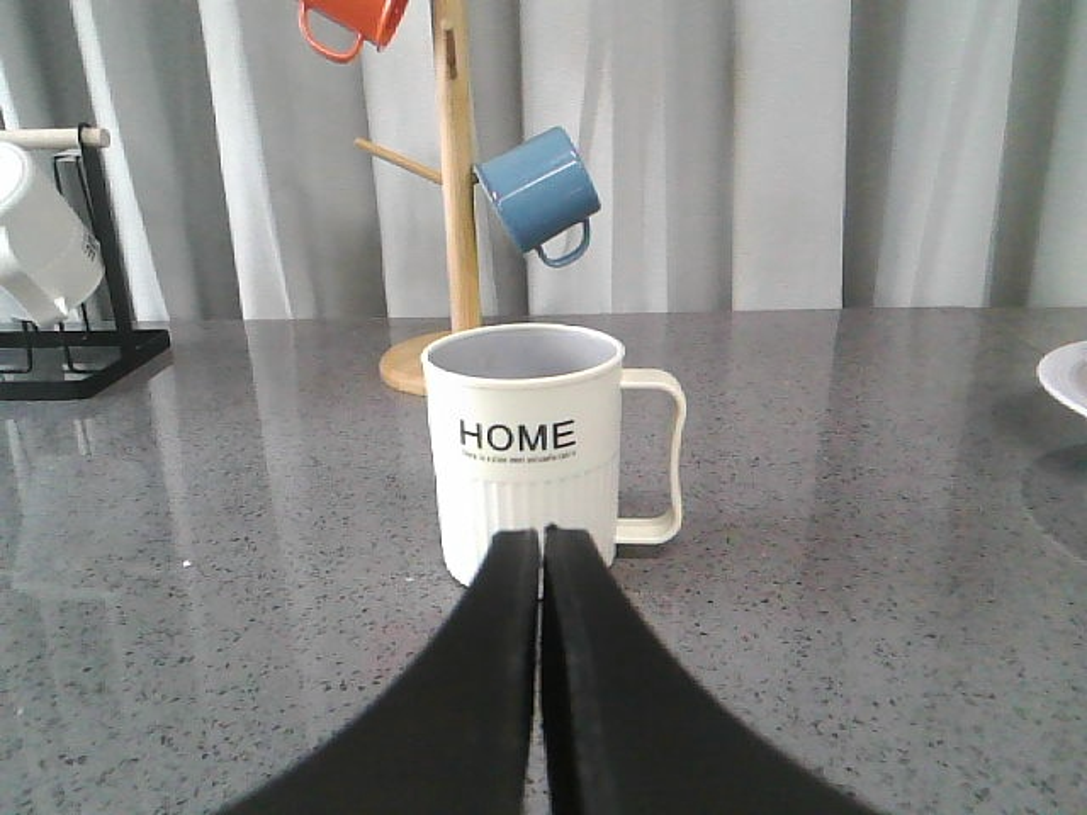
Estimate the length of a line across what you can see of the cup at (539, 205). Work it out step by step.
True span ≈ 6.7 cm
Endpoints: (504, 223), (590, 180)
Span in pixels = √((590 - 504)² + (223 - 180)²) = 96 px
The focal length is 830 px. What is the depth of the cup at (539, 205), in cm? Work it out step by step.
Depth = focal length × true span / span in pixels = 830 × 6.7 / 96 = 57.9 cm
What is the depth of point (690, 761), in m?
0.06
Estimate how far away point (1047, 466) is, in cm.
44.8
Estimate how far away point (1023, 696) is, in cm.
28.6
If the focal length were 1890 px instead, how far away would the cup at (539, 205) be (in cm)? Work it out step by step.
Depth = focal length × true span / span in pixels = 1890 × 6.7 / 96 = 131.9 cm
